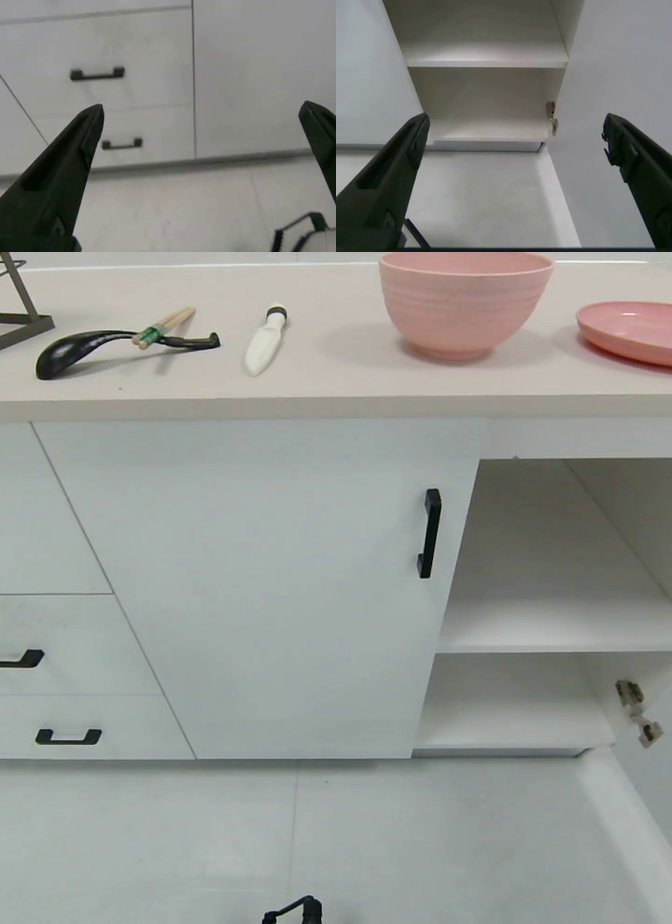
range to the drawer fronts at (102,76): 19.6 in
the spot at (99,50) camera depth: 18.9 in
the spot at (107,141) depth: 26.1 in
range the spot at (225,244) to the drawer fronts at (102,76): 19.9 in
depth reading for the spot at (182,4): 16.5 in
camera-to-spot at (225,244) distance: 25.8 in
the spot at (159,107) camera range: 23.0 in
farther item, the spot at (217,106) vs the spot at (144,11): the spot at (217,106)
